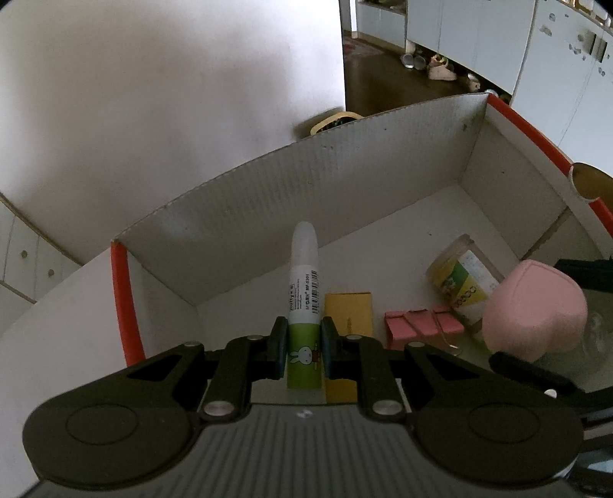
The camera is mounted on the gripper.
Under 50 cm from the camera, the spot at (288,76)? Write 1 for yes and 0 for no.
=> 0
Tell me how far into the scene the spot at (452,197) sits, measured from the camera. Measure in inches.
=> 9.5
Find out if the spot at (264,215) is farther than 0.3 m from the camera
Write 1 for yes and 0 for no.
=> 0
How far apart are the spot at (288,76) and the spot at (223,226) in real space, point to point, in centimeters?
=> 91.4
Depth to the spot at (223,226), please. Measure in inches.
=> 6.4
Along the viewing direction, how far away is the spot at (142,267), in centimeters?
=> 15.0
